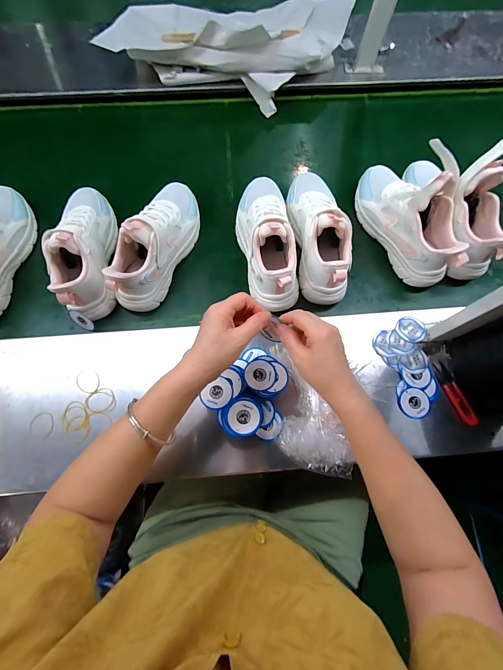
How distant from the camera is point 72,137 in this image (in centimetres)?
65.1

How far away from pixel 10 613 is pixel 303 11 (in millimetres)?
1077

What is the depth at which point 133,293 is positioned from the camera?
50.6 cm

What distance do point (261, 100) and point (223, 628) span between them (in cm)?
88.2

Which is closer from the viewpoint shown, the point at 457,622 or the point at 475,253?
the point at 457,622

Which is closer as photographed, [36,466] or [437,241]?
[36,466]

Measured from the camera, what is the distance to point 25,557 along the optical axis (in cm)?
25.3

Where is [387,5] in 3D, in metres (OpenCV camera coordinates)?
(0.273, -0.658, 0.602)

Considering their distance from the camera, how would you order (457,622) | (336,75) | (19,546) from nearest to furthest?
1. (457,622)
2. (19,546)
3. (336,75)

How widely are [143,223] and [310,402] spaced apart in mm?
383

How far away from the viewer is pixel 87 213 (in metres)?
0.510

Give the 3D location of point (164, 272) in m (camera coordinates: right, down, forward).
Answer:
(-0.152, -0.109, 0.526)

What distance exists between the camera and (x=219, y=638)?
0.837ft

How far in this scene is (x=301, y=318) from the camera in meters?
0.361

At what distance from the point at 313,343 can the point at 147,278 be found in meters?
0.300

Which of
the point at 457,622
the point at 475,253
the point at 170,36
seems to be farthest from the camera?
the point at 170,36

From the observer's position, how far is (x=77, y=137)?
656 millimetres

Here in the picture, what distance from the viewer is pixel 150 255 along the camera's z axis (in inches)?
18.97

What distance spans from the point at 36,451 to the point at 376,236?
0.681 metres

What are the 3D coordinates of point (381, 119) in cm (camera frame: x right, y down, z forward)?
(29.5, -49.0, 68.5)

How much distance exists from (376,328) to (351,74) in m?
0.622

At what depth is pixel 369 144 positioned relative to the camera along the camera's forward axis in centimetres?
67.2

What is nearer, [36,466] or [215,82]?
[36,466]
